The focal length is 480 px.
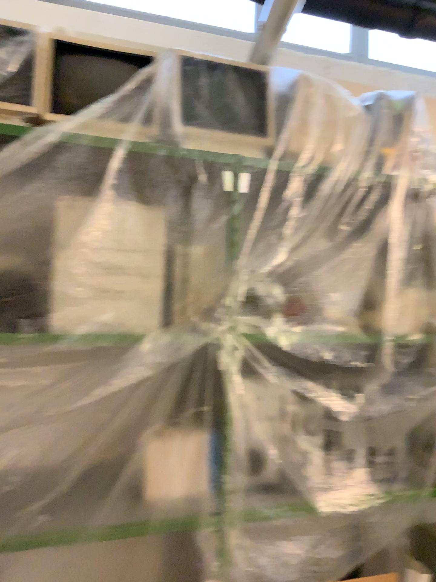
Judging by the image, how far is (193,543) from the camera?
5.49 feet

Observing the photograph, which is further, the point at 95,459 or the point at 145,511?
the point at 145,511

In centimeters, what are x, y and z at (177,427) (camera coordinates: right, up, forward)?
(-17, -59, 200)

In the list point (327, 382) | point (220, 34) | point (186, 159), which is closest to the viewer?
point (186, 159)

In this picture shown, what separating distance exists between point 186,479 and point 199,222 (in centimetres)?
100

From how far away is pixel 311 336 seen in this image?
186 centimetres

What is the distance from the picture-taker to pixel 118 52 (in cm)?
188

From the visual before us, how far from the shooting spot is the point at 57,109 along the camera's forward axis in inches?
65.2

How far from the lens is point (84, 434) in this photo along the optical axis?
1682 millimetres

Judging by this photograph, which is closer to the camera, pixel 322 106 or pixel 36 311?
pixel 36 311

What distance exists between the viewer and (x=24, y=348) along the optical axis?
5.03 ft

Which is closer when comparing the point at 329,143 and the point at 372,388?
the point at 372,388

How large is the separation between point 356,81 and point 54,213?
1775 millimetres

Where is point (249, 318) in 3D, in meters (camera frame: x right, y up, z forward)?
(0.12, -0.13, 1.84)

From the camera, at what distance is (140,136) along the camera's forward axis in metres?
1.76

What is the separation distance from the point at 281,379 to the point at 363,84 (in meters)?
1.64

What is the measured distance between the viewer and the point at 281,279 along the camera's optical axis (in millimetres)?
1804

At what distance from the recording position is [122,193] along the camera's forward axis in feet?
5.37

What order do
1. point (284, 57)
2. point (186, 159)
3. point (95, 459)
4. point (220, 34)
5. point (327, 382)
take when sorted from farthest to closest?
point (284, 57) > point (220, 34) > point (327, 382) > point (186, 159) > point (95, 459)

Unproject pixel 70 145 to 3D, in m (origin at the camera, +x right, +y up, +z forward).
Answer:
(-0.51, 0.48, 1.67)

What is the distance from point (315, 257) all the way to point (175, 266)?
545 millimetres

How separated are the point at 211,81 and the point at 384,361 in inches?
49.8

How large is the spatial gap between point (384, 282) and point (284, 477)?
35.5 inches
